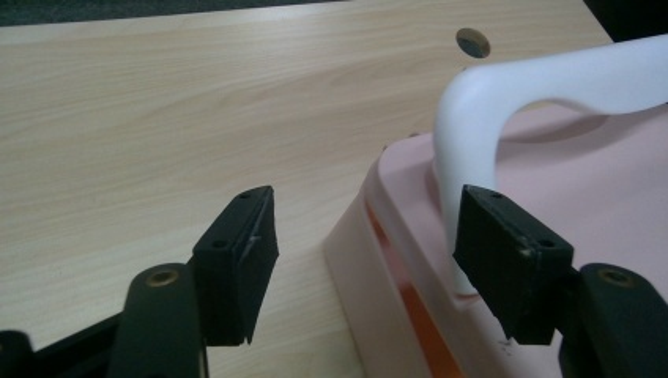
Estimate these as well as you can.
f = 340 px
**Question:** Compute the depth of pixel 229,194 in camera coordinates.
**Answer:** 11.4 in from the camera.

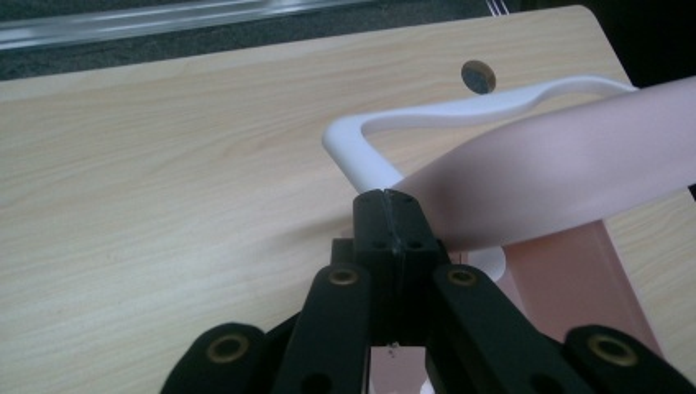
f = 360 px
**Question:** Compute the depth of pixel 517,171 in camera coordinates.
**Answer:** 3.4 in from the camera.

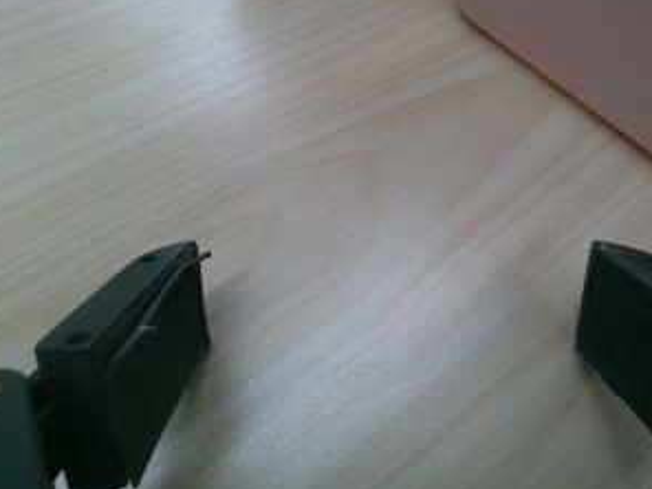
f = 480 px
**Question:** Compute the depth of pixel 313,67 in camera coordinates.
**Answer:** 5.6 in from the camera.

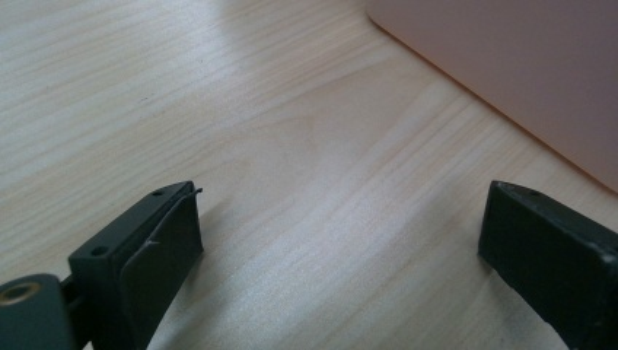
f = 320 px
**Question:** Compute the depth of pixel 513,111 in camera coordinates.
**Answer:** 4.6 in from the camera.

